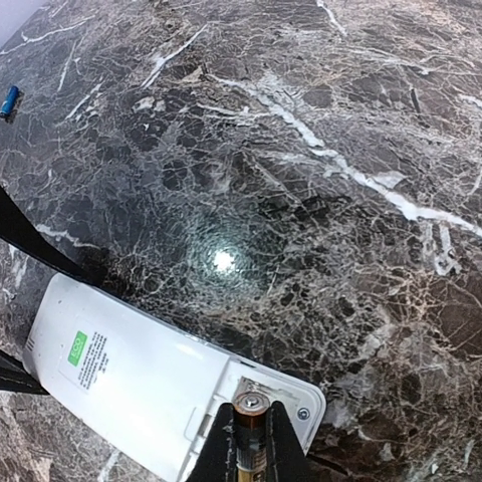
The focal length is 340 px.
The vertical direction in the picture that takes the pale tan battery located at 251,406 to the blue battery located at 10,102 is up.
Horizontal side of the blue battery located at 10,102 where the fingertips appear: right
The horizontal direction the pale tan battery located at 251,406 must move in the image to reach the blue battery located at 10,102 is left.
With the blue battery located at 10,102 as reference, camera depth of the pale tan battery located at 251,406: closer.
